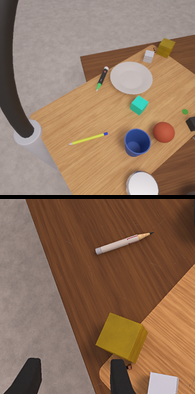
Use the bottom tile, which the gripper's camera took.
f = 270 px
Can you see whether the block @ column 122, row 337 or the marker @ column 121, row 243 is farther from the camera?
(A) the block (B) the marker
B
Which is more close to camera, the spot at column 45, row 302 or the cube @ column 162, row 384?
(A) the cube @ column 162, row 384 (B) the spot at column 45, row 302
A
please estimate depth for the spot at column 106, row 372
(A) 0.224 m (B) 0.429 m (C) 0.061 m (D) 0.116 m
B
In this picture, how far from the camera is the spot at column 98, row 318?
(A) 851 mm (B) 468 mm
B
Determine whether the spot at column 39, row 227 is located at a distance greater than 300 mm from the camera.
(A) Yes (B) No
A
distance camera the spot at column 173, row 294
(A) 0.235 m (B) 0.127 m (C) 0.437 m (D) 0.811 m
C
